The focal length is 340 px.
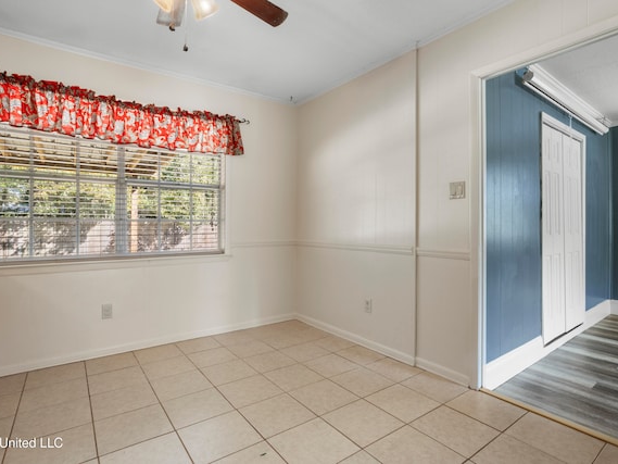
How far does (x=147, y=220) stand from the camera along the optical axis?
321cm

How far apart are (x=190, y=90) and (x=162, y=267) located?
5.74ft

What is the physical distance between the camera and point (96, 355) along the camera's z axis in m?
2.92

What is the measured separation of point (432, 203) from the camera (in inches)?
102

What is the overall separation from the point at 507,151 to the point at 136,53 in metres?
3.13

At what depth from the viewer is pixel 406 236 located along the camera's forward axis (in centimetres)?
278

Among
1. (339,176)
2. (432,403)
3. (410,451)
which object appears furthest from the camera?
(339,176)

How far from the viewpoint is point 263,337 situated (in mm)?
3439

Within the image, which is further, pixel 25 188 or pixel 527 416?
pixel 25 188

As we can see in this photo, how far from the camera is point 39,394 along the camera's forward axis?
2.29 metres

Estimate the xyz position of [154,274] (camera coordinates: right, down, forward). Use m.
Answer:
(-1.44, 0.40, 3.20)

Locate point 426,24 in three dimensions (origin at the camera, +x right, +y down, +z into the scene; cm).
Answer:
(84, -149, 241)

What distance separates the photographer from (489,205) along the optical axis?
2.37m

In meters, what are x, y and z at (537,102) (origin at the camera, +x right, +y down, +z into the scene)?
(2.01, -1.14, 2.95)

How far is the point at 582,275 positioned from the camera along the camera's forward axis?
3693mm

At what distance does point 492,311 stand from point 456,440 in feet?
3.33

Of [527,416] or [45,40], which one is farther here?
[45,40]

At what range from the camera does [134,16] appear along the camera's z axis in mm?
2382

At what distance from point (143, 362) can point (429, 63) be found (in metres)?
3.32

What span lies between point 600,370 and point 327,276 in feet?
7.93

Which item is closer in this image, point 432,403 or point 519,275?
point 432,403

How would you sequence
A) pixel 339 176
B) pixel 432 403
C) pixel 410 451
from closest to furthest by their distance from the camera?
pixel 410 451 < pixel 432 403 < pixel 339 176

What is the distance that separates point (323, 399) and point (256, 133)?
2798mm
